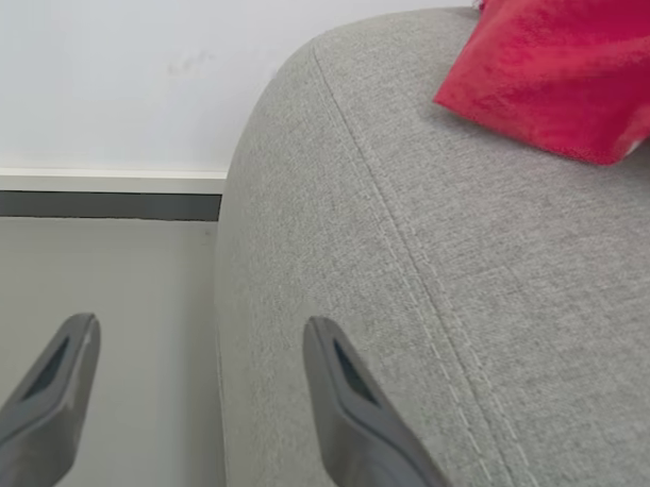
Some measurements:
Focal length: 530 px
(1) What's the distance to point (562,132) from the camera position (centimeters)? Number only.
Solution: 18.7
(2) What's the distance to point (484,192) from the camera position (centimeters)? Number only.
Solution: 18.3
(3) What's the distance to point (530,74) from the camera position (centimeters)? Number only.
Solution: 18.8
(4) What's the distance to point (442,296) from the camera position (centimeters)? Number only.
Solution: 15.9
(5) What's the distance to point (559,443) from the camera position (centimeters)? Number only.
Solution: 12.4
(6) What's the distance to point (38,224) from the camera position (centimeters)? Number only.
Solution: 60.0
